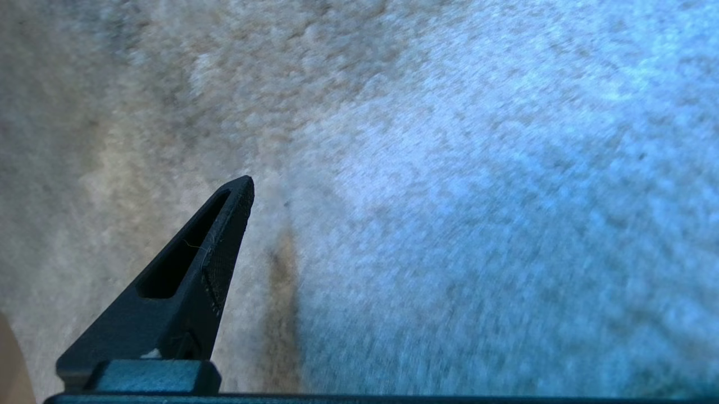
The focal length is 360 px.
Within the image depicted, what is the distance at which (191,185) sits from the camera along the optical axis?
6.42 inches
